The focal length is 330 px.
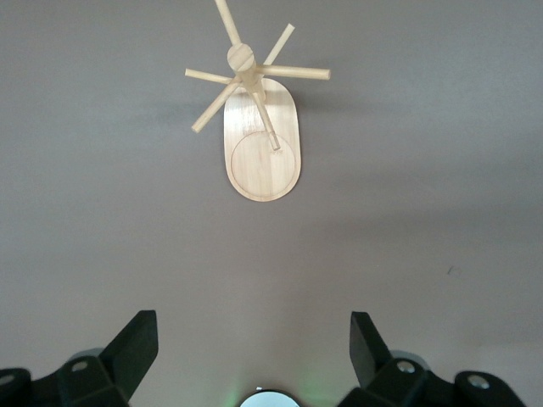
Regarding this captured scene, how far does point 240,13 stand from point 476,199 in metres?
0.548

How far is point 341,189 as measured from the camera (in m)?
0.620

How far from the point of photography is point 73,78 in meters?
0.584

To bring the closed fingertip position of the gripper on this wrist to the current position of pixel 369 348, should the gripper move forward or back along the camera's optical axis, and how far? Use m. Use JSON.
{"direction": "back", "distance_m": 0.045}

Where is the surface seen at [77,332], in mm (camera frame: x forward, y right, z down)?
(686, -414, 265)

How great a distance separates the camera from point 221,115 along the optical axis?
59.6cm

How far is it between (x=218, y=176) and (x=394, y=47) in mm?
387

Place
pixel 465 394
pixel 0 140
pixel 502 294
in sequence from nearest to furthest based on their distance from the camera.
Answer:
pixel 465 394 → pixel 0 140 → pixel 502 294

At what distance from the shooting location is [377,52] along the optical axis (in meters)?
0.571

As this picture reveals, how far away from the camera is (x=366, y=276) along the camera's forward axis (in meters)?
0.653

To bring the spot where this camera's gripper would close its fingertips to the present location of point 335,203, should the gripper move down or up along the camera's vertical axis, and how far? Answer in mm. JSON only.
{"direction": "up", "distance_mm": 70}

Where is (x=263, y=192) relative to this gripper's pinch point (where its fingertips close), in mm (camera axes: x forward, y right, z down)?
(450, -10, -90)

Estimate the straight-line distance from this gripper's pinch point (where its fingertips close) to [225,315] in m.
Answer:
0.542

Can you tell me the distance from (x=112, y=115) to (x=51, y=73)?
0.127 m

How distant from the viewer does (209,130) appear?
0.601 meters

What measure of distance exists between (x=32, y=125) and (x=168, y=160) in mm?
256

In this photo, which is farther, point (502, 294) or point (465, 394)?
point (502, 294)

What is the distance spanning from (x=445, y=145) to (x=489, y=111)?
0.096 m

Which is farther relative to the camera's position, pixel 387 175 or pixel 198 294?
pixel 198 294

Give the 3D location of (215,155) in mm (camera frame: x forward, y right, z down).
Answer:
(610, -110, -96)

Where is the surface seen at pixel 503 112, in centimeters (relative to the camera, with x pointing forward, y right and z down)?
(58.8, 41.4, -17.1)

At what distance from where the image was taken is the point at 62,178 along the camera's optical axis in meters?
0.620

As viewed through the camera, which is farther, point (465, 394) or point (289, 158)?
point (289, 158)

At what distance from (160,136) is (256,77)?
1.000 ft

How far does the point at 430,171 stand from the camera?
2.004 ft

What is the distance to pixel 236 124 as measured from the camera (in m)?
0.591

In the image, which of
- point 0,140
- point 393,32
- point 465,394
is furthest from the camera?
point 0,140
